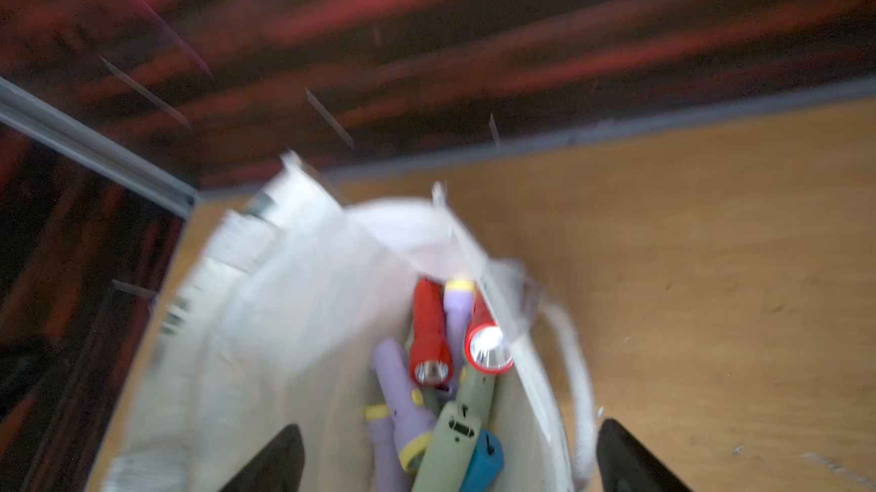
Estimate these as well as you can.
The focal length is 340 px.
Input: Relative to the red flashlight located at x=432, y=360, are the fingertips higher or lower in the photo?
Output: lower
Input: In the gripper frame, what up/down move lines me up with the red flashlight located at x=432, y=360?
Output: 0.165 m down
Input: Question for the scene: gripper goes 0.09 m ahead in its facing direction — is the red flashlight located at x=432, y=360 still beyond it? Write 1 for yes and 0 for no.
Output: 1
